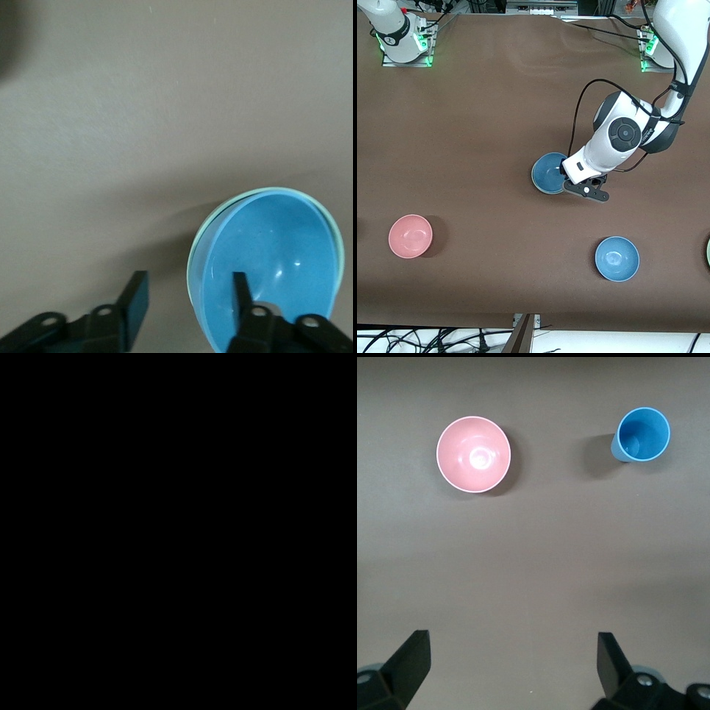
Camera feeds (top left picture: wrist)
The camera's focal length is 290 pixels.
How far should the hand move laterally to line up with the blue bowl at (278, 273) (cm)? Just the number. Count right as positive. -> +7.9
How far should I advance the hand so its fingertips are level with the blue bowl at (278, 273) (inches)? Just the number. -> 4.2
